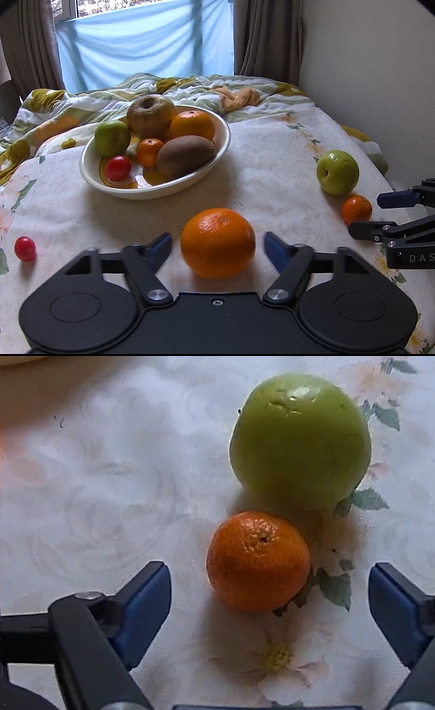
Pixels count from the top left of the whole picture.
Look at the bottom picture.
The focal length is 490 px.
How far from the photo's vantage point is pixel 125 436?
0.760ft

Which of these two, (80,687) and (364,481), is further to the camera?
(364,481)

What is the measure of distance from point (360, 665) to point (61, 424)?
18.0 centimetres

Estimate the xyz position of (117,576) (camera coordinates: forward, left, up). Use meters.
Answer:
(0.191, 0.039, -0.018)

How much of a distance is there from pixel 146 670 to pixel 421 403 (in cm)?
18.3

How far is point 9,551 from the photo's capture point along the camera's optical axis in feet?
0.654

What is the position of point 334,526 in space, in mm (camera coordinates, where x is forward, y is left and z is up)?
(197, -47, 2)

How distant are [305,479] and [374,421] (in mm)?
76

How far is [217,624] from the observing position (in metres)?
0.179

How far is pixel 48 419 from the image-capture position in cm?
24.2

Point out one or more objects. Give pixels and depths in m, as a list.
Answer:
- small mandarin [258, 561]: 0.163 m

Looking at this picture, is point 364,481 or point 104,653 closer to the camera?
point 104,653

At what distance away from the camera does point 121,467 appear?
0.221 meters

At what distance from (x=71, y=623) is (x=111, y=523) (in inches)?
4.66

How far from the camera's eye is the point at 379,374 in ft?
0.808

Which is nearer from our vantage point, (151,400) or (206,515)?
(206,515)

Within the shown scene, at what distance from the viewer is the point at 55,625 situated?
0.291ft

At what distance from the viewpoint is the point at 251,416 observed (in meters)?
0.184
